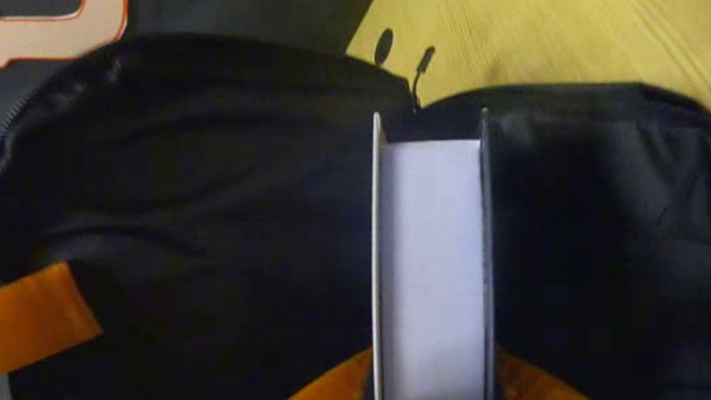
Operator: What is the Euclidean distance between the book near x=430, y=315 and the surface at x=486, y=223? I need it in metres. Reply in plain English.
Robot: Straight-line distance, the book near x=430, y=315 to the surface at x=486, y=223: 0.034 m.
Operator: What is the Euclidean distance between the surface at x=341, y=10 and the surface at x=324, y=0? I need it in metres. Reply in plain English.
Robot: Straight-line distance, the surface at x=341, y=10 to the surface at x=324, y=0: 0.036 m.
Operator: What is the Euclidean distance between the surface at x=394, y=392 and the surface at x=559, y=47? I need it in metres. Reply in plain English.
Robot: Straight-line distance, the surface at x=394, y=392 to the surface at x=559, y=47: 0.257 m.
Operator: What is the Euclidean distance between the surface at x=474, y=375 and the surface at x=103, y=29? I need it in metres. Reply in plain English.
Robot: Straight-line distance, the surface at x=474, y=375 to the surface at x=103, y=29: 0.688 m.
